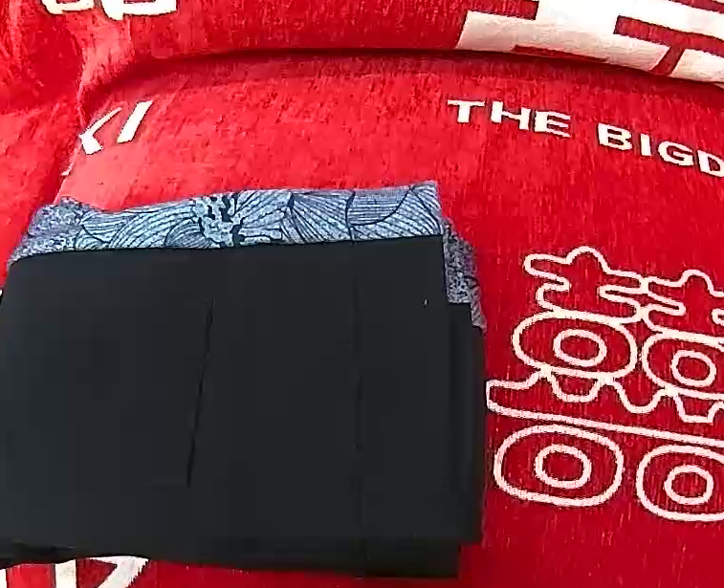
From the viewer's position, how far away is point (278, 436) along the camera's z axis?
26.9 centimetres

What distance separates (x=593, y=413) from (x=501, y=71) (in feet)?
0.951

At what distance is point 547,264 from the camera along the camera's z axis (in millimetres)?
373

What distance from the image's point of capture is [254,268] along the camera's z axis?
0.306 meters

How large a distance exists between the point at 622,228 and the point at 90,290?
340mm

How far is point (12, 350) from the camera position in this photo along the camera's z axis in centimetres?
29.0

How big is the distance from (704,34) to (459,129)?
0.220 metres

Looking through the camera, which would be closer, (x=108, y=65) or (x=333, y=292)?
(x=333, y=292)

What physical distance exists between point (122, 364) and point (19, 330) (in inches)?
2.84

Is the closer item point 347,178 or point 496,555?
point 496,555

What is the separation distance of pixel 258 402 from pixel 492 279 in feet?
0.565

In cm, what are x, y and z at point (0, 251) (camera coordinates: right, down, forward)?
(-29.9, -5.1, 42.9)

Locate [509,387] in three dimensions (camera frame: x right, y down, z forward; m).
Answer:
(0.087, 0.054, 0.338)

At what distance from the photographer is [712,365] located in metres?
0.337

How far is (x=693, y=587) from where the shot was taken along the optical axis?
281mm

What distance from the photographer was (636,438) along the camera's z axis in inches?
12.59

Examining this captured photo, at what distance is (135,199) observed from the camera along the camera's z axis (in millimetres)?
425

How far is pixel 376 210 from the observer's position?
0.987 feet

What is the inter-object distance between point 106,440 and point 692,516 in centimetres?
33.7

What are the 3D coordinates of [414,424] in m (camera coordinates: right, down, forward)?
(0.024, 0.059, 0.266)

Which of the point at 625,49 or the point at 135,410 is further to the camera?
the point at 625,49
